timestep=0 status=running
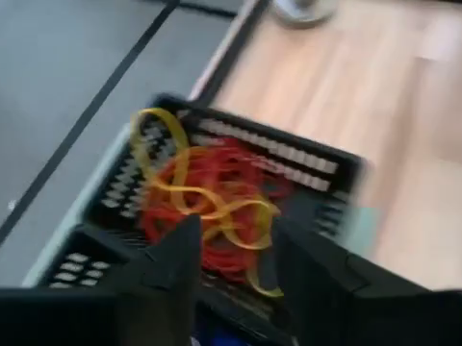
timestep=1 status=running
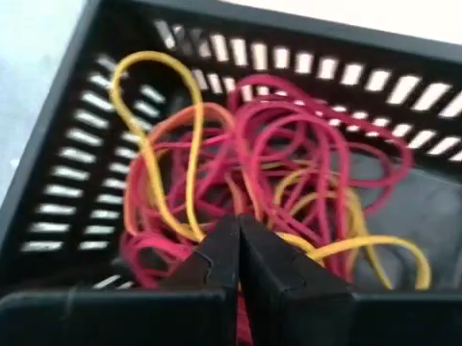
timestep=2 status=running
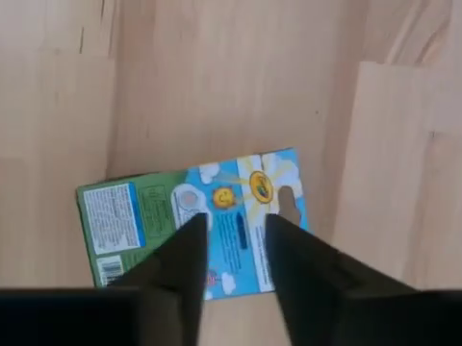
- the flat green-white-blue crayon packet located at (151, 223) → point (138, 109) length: 6.8cm
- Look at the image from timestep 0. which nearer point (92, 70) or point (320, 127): Point (320, 127)
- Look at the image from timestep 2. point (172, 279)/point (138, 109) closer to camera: Point (172, 279)
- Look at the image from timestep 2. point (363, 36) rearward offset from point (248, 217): 2.6cm
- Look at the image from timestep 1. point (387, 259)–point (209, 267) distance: 8.9cm
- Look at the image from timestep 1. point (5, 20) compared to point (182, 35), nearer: Point (182, 35)
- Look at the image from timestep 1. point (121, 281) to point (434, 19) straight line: 32.2cm
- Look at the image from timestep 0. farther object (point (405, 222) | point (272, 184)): Point (405, 222)
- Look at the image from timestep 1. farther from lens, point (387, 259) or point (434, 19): Point (434, 19)
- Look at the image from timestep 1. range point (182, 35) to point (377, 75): 6.2cm
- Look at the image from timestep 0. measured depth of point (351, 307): 6.0cm
